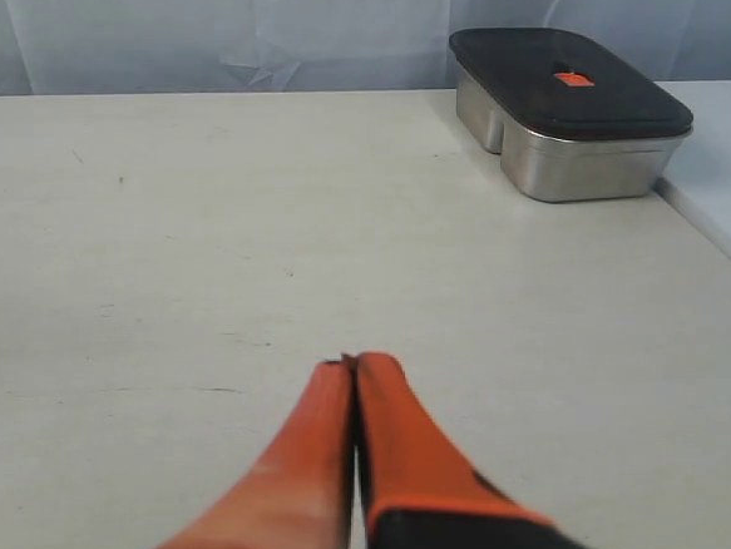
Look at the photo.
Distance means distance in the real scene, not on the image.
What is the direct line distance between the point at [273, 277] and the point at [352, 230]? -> 3 inches
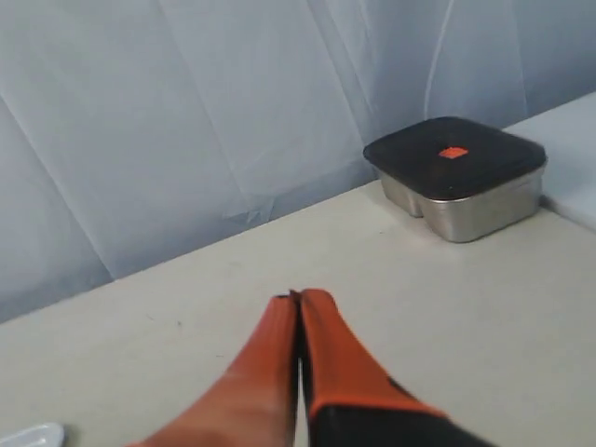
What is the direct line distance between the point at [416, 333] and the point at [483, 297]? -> 3 inches
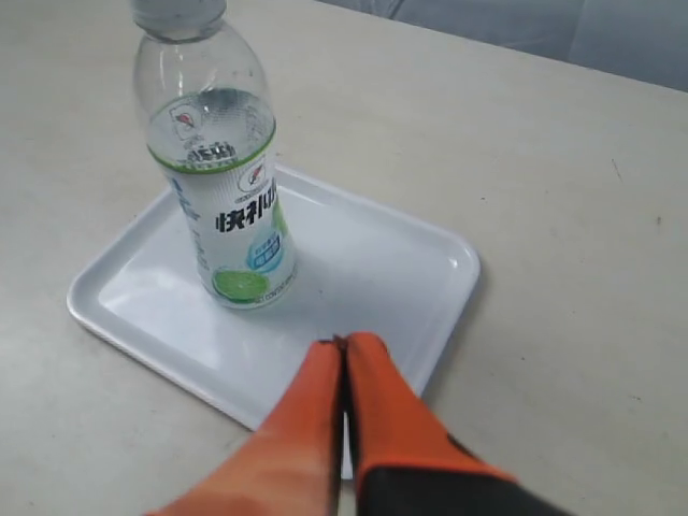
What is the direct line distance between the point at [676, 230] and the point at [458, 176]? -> 7 inches
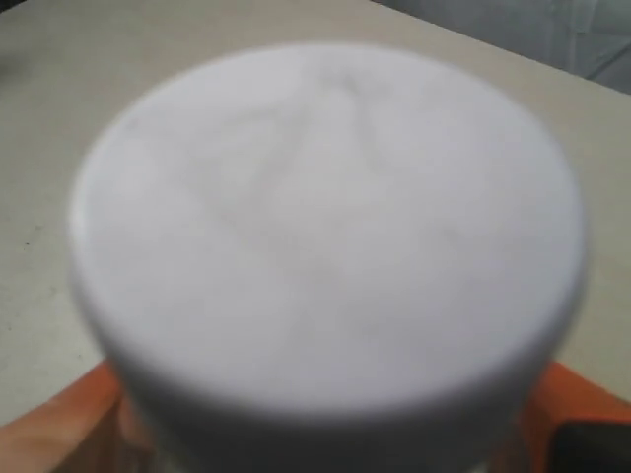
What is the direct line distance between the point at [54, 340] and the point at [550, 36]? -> 20 inches
